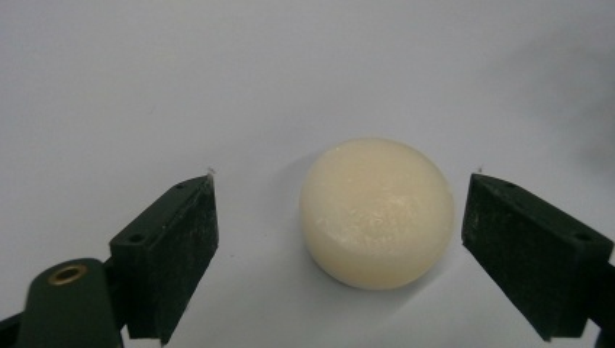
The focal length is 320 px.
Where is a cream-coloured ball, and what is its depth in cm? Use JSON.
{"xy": [376, 199], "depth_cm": 12.7}
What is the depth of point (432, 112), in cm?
20.3
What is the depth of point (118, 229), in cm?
15.6
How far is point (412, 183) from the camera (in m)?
0.131
